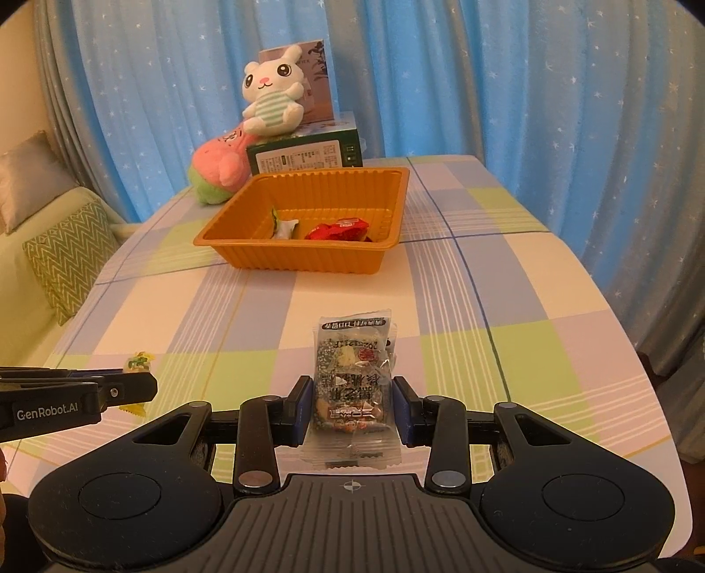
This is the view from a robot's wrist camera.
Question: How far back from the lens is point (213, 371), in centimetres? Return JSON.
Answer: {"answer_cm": 32.2}

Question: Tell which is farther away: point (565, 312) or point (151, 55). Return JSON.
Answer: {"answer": "point (151, 55)"}

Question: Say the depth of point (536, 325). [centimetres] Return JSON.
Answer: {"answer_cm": 31.3}

